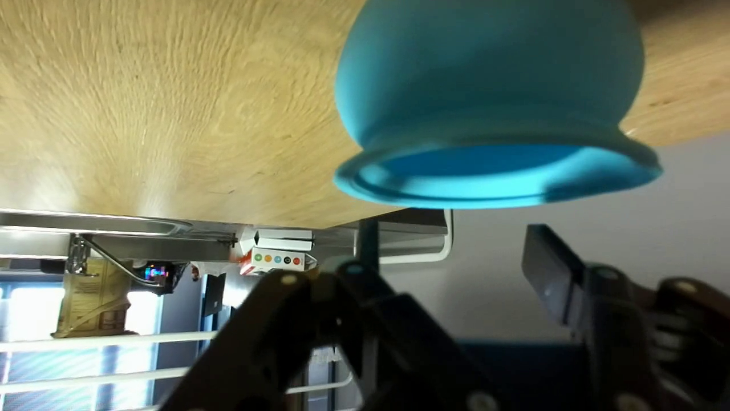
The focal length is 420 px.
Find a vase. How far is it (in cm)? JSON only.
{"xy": [494, 80], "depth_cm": 10.1}
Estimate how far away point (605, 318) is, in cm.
9.5
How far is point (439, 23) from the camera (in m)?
0.105
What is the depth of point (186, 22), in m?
0.177
